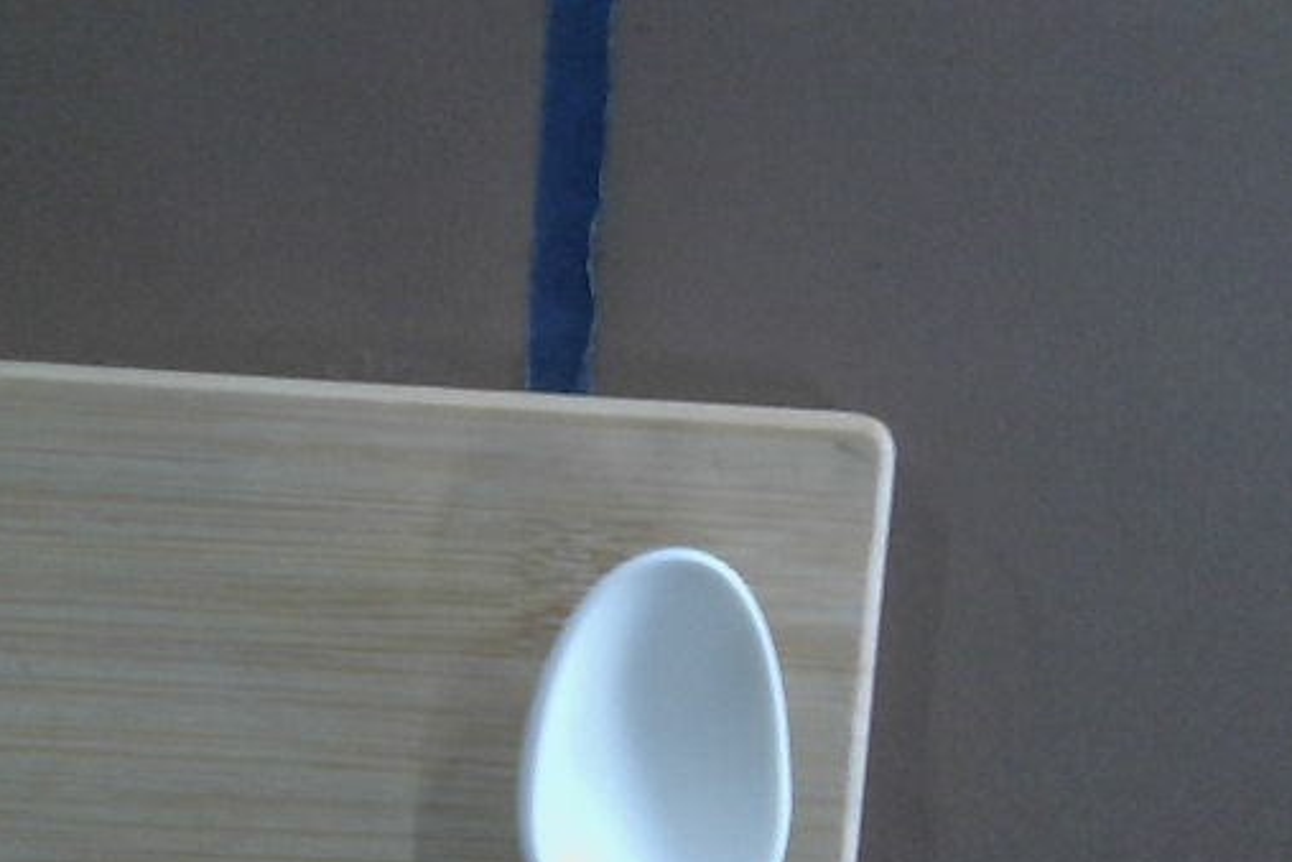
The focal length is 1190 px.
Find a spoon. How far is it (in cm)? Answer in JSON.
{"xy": [656, 751], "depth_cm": 14.4}
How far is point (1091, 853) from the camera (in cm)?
17.7
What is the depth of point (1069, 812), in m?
0.176
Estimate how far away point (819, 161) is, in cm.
16.7
